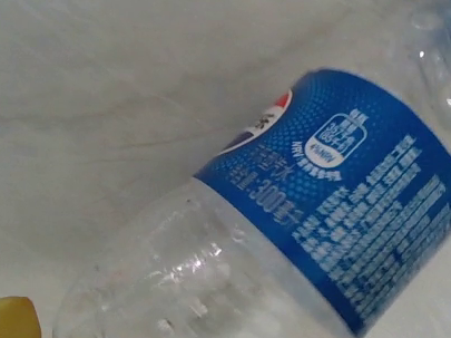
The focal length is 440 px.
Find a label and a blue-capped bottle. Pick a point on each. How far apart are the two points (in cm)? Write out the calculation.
Label: pixel (340, 175), depth: about 9.1 cm
Blue-capped bottle: pixel (241, 287), depth: about 8.8 cm
Gap across the image: about 3.0 cm
Depth gap = 9.1 - 8.8 = 0.3 cm
Straight-line distance = sqrt(gap across the image^2 + depth gap^2) = sqrt(3.0^2 + 0.3^2) = 3.0 cm
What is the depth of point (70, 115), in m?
0.130
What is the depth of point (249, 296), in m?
0.088
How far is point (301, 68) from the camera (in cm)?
14.6
